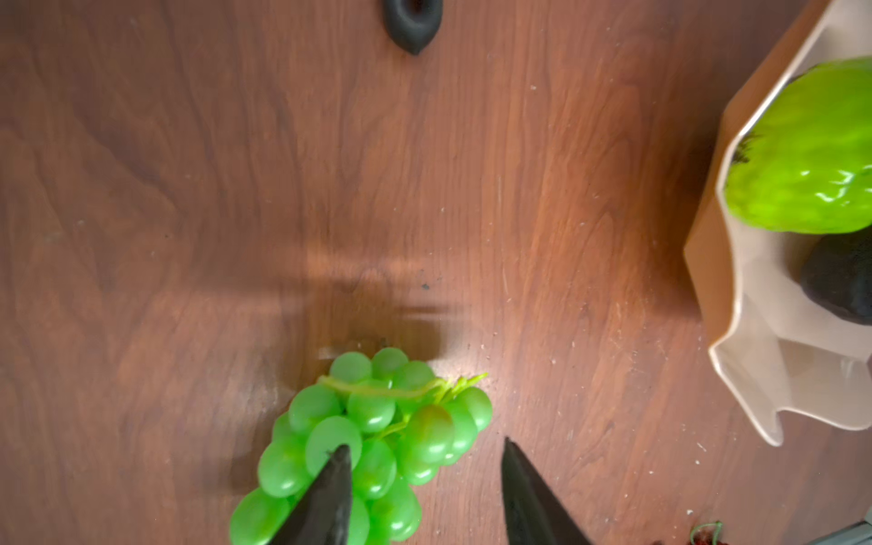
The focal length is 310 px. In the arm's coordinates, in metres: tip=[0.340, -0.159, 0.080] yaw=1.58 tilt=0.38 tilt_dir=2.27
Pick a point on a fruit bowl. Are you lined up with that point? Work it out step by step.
Fruit bowl: at (788, 356)
Going straight down, the gripper lands at: (412, 425)
Gap right in the picture: about 0.265 m
Gap up in the picture: about -0.018 m, after correcting for the viewing angle (in raw pixels, the point is above the landing spot)
Picture right, in the arm's axes = (cos(yaw), sin(yaw)) = (cos(1.58), sin(1.58)) = (-0.009, 1.000)
Picture up, in the arm's axes = (-sin(yaw), cos(yaw)) = (-1.000, -0.009)
Move = gap right * picture right + gap up * picture up = 0.265 * (-0.009, 1.000) + (-0.018) * (-1.000, -0.009) = (0.016, 0.265) m
Goal = tip + move = (0.340, -0.159) + (0.016, 0.265) = (0.356, 0.106) m
Distance to move = sqrt(0.016^2 + 0.265^2) = 0.265 m
Lined up (within 0.02 m)? 0.265 >= 0.02, so no
